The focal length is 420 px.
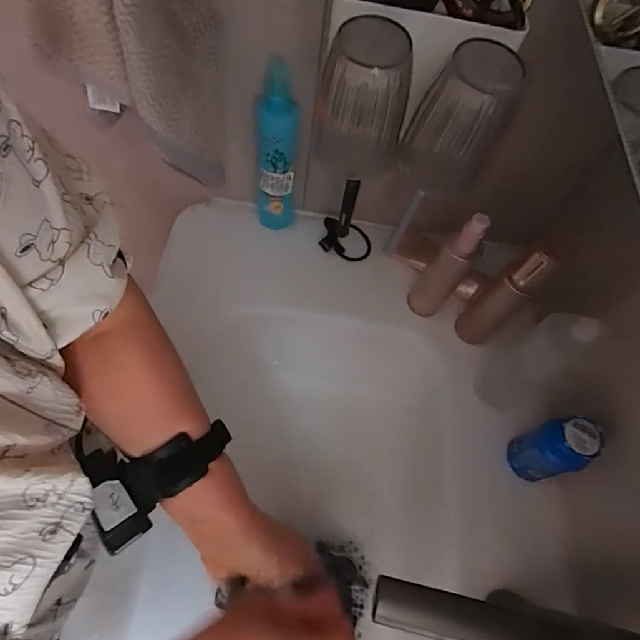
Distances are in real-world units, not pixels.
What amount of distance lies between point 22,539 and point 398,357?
399 millimetres

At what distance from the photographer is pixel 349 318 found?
0.54 metres

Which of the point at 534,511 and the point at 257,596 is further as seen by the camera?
the point at 534,511

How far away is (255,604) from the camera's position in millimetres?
311

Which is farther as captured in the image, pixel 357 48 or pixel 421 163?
pixel 421 163

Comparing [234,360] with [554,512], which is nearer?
[554,512]

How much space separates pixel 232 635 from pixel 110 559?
0.15 metres

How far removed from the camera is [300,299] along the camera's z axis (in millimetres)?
541

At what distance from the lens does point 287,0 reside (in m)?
0.37

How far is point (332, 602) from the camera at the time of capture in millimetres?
318

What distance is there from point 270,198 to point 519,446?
0.40 meters

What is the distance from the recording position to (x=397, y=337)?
0.52m

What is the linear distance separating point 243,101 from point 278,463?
0.42m

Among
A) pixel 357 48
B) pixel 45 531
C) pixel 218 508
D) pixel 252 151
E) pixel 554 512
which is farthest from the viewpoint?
pixel 252 151

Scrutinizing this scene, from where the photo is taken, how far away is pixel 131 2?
0.973ft

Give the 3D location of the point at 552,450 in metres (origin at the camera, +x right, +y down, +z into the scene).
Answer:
(0.215, 0.121, 0.389)

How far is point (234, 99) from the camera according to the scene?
44.8 centimetres

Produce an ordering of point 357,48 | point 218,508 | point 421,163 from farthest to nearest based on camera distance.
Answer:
point 421,163 → point 218,508 → point 357,48

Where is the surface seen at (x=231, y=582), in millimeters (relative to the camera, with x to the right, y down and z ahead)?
(-70, 208, 329)

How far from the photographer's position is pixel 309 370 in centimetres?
52.5

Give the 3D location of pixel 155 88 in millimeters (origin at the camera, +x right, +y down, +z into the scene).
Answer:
(-133, -187, 343)

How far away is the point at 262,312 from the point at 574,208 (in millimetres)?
374

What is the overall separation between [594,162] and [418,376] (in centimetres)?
28.8
